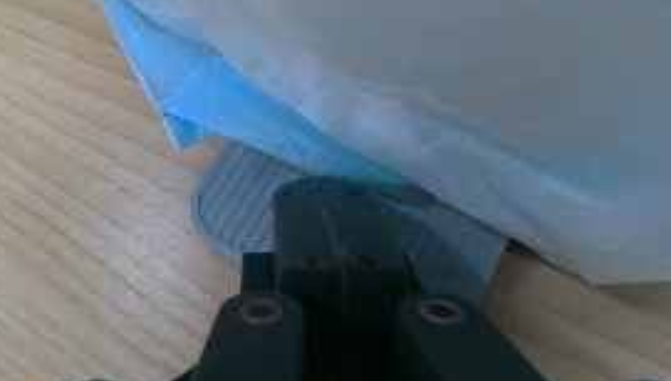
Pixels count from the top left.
Along the viewing direction, how far away is the pedal at (243, 201) (cm)?

12.5 centimeters

How much distance separates the camera from pixel (129, 369) (cm)?

11.2 centimeters

I want to know how far pixel (206, 280) is from the camera. Answer in cm.

12.4 centimeters

How long would a straight line from pixel (206, 280) to the pedal at (243, 201) be (cm)?

2.1 centimeters

In terms of depth, which comes first from the camera: pixel (231, 107) or pixel (115, 189)?

Pixel (231, 107)

